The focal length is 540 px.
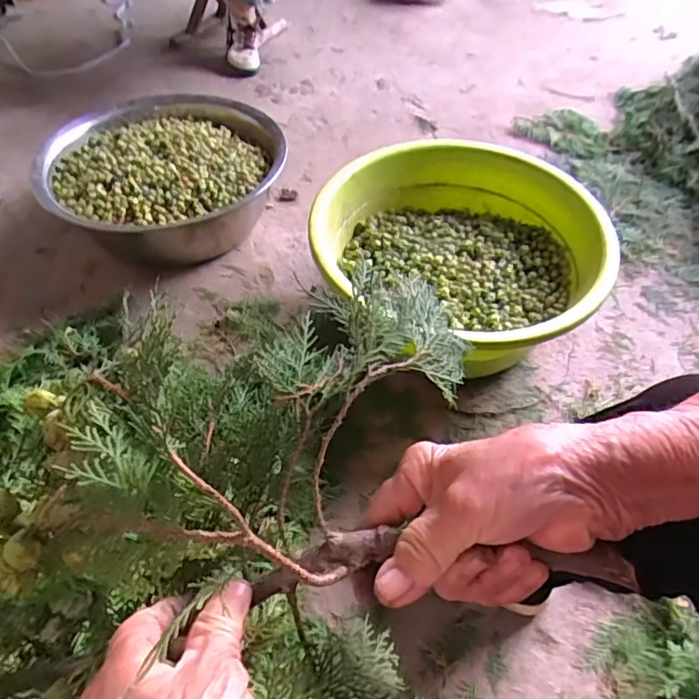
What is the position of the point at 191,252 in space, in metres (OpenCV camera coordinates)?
(-0.290, -0.178, 1.002)

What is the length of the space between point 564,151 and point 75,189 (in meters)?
1.045

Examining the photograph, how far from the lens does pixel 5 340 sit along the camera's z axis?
0.896m

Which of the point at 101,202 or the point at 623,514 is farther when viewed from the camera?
the point at 101,202

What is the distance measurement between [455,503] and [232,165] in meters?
0.904

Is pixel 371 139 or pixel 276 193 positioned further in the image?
pixel 371 139

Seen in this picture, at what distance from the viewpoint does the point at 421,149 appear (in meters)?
0.947

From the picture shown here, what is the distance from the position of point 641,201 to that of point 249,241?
2.641ft

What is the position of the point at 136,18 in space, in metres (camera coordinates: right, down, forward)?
(-0.682, -1.061, 1.745)

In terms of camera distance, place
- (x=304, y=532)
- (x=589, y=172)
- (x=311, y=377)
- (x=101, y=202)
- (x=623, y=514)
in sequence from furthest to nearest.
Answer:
1. (x=589, y=172)
2. (x=101, y=202)
3. (x=304, y=532)
4. (x=311, y=377)
5. (x=623, y=514)

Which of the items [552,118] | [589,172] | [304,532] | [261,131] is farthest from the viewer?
[552,118]

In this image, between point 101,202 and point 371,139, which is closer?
point 101,202

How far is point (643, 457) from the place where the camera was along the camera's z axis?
246 millimetres

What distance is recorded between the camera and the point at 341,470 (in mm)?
779

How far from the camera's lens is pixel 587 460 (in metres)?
0.245

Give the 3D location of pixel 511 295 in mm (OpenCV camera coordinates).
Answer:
(252, -85, 846)

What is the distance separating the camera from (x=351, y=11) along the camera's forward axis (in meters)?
1.800

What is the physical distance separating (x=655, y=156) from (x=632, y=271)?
34.5 centimetres

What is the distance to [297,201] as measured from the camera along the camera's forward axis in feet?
3.741

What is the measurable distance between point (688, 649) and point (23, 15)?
2196mm

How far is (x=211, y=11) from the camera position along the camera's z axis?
1.606 meters

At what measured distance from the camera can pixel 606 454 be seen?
0.246 metres

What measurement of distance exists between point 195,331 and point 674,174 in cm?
102.2
